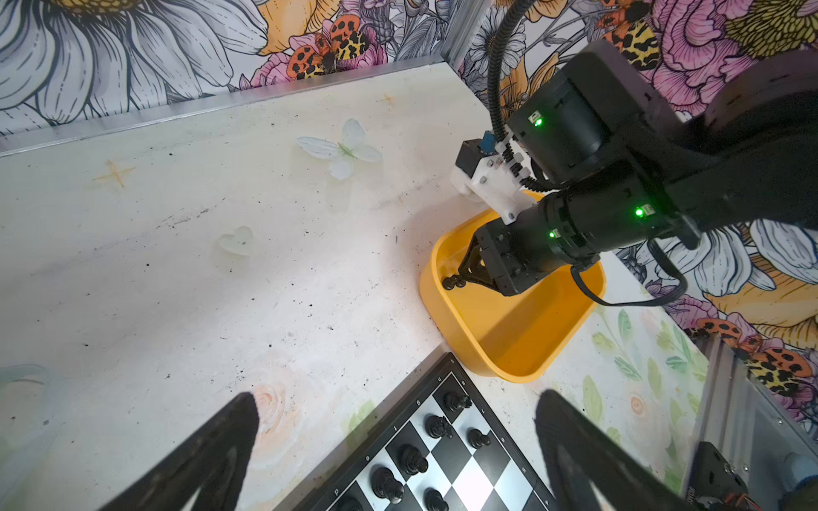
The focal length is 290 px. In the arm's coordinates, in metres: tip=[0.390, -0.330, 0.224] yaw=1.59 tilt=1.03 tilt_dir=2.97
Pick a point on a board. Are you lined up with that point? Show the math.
Board: at (384, 437)
Going straight down, the gripper lands at: (326, 422)
Error right in the image ≈ 0.052 m
Error up in the image ≈ -0.012 m
Image right, in the arm's axes = (cos(yaw), sin(yaw)) = (cos(1.59), sin(1.59)) = (-0.019, 1.000)
Image up, in the arm's axes = (-sin(yaw), cos(yaw)) = (-1.000, -0.019)
Move = error right * image right + error up * image up = 0.052 * (-0.019, 1.000) + (-0.012) * (-1.000, -0.019) = (0.011, 0.052) m
Goal = tip + move = (0.390, -0.330) + (0.011, 0.052) = (0.401, -0.278) m
Distance to move = sqrt(0.011^2 + 0.052^2) = 0.053 m
Lined up (within 0.02 m)? 0.053 >= 0.02, so no
